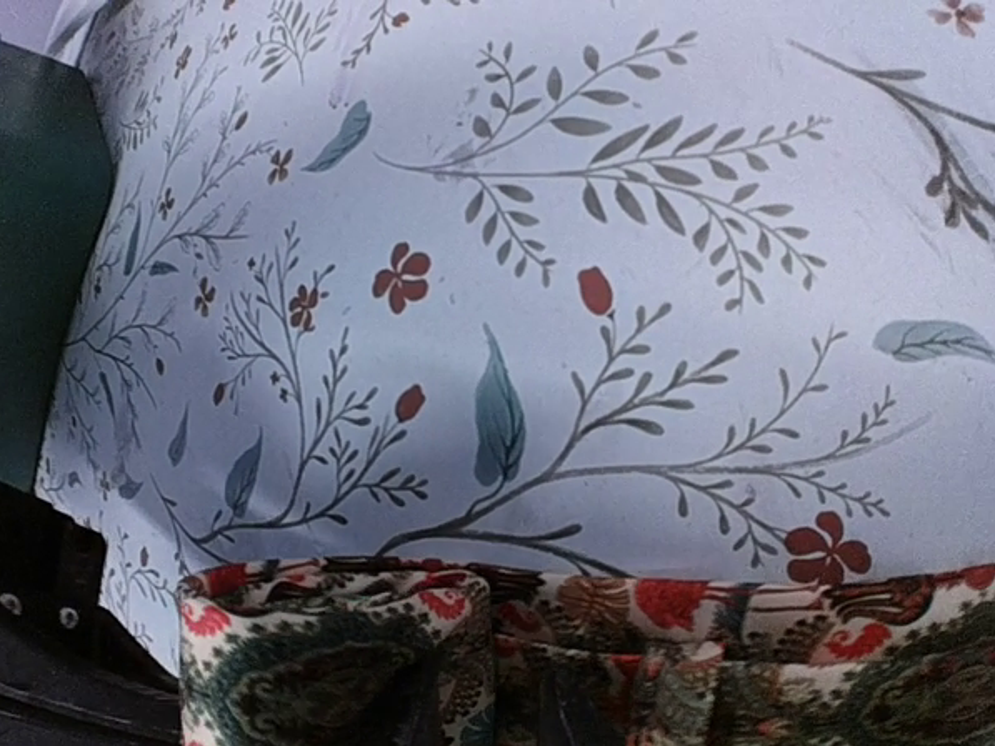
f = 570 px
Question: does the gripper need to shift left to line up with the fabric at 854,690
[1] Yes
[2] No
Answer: 2

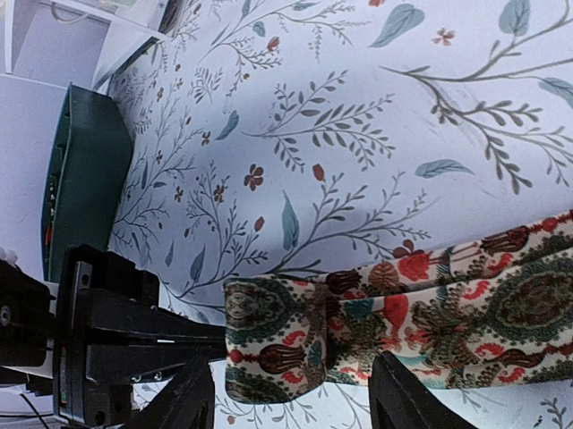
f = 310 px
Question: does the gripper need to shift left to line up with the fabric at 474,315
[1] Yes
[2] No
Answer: 2

